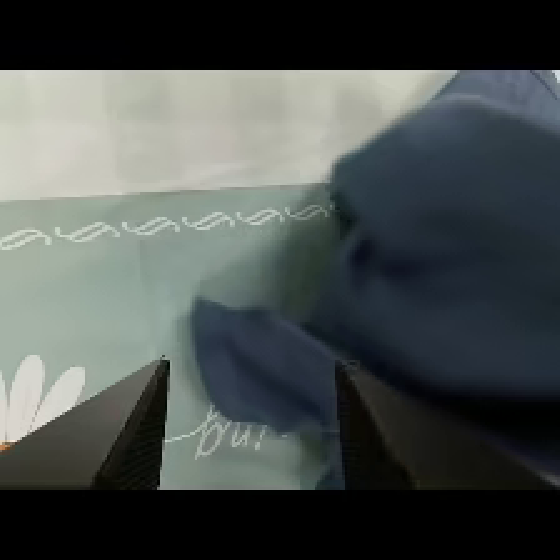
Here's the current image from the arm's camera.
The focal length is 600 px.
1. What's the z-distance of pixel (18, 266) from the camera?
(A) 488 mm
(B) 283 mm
B
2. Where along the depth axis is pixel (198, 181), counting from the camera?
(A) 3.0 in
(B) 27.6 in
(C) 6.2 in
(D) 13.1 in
D
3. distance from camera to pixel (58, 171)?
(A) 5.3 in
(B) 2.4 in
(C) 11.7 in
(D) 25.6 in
C
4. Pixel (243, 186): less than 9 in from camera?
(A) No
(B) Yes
A
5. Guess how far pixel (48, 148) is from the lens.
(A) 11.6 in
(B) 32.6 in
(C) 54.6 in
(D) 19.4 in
A
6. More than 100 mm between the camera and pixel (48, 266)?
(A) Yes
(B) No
A
